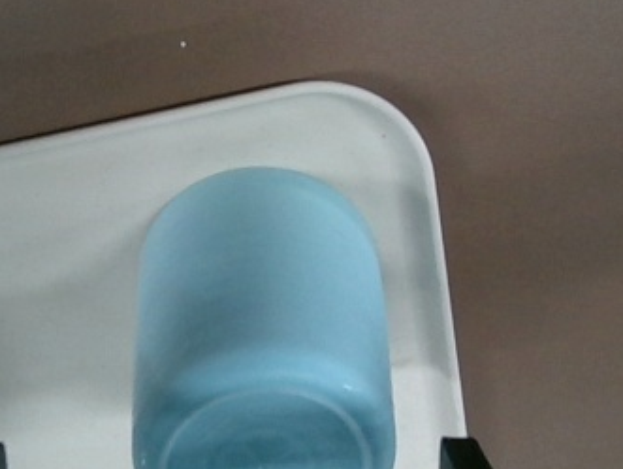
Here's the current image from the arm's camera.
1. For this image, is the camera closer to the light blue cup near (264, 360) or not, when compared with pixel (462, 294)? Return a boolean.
True
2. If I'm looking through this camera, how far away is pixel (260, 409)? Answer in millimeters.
144 millimeters
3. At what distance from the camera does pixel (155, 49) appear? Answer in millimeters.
199 millimeters
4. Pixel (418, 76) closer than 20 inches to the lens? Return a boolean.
True
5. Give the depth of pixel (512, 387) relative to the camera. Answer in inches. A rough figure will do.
10 inches
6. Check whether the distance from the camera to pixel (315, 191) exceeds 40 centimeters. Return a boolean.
False
